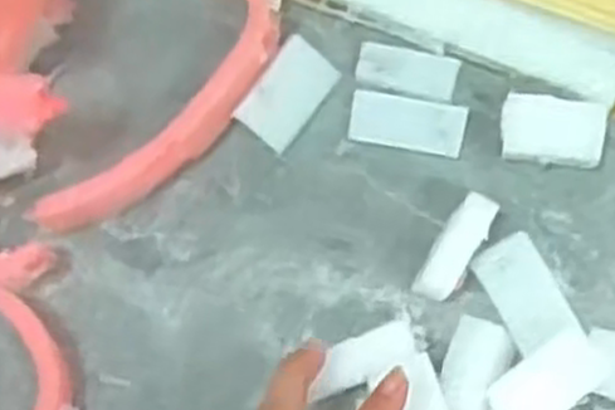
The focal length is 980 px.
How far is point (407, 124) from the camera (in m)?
0.481
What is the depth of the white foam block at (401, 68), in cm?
48.9
